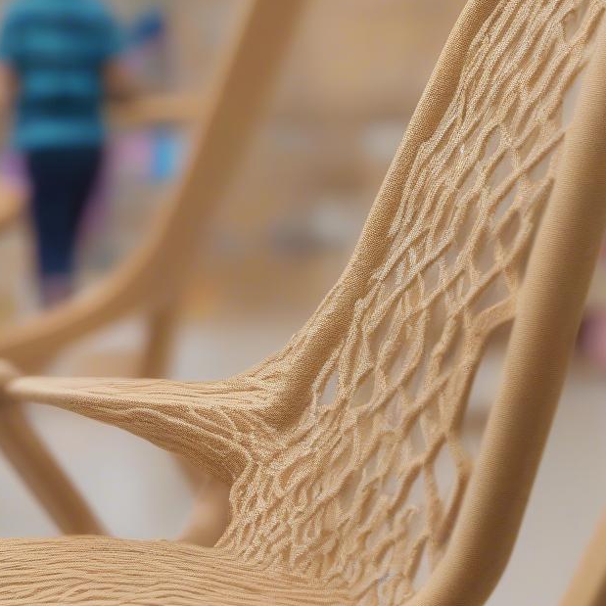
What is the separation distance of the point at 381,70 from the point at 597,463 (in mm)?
1660

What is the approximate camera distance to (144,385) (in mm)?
640

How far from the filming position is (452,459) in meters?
0.52

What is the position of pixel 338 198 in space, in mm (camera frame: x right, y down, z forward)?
(90, -268, 3339)

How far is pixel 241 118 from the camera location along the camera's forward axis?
5.02 feet

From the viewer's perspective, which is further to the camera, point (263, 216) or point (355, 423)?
point (263, 216)

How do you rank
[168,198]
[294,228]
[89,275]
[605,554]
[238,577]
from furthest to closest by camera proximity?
[294,228], [89,275], [168,198], [238,577], [605,554]

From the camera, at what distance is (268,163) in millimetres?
3627

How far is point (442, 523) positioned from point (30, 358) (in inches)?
52.8

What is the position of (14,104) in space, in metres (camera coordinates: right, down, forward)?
(-0.50, -0.34, 2.22)

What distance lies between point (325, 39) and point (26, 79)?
5.07 ft

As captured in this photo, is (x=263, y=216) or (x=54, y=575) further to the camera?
(x=263, y=216)

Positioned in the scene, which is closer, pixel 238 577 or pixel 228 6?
pixel 238 577

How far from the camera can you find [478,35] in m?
0.63

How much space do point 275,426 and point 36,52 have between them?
1636mm

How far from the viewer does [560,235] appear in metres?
0.46

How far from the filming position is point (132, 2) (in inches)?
207

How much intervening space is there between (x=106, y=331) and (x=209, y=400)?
1.13 meters

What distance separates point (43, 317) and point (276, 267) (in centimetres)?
50

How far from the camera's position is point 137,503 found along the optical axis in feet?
4.64

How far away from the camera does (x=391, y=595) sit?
536mm

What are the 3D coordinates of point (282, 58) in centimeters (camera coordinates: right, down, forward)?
(-2, -28, 150)

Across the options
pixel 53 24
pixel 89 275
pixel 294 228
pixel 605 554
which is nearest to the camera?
pixel 605 554
